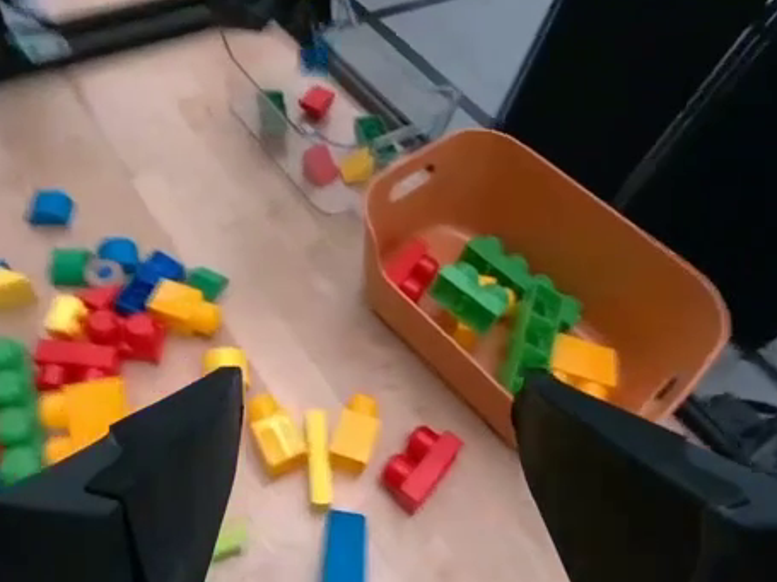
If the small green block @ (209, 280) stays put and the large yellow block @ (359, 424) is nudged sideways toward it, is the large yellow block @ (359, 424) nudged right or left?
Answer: left
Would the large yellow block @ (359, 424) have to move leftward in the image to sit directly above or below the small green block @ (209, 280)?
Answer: yes
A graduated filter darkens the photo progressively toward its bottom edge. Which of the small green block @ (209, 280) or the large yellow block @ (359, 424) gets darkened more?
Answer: the large yellow block
